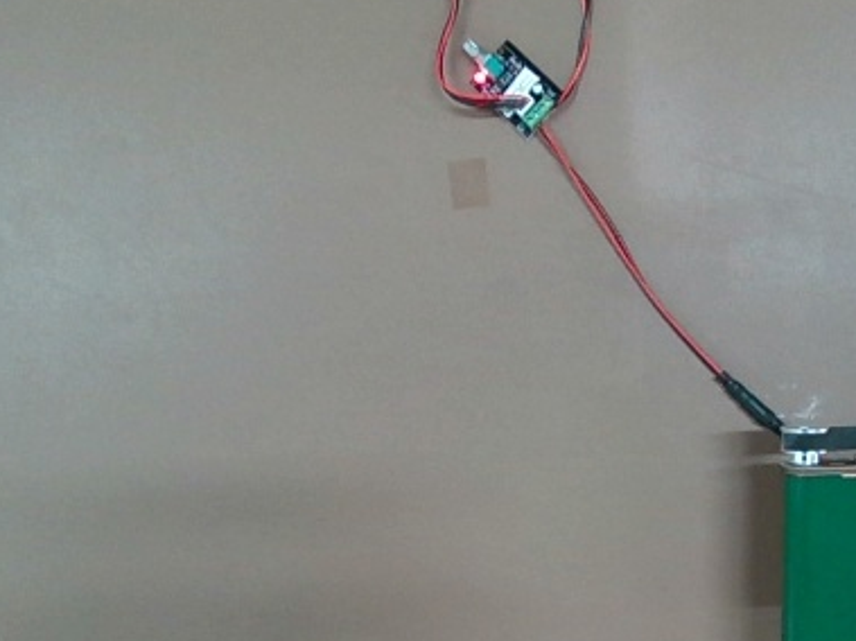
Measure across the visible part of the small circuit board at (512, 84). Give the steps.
True size ≈ 6.6 cm
Edge pixels: (469, 41), (546, 118)
Size in the image = √((546 - 469)² + (118 - 41)²) = 109 px
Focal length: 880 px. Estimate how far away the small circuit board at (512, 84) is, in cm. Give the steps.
Depth = focal length × true size / size in the image = 880 × 6.6 / 109 = 53.3 cm
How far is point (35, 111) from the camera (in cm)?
54.2
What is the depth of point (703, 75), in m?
0.537
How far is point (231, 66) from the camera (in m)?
0.538
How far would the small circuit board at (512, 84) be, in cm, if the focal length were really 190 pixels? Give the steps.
Depth = focal length × true size / size in the image = 190 × 6.6 / 109 = 11.5 cm
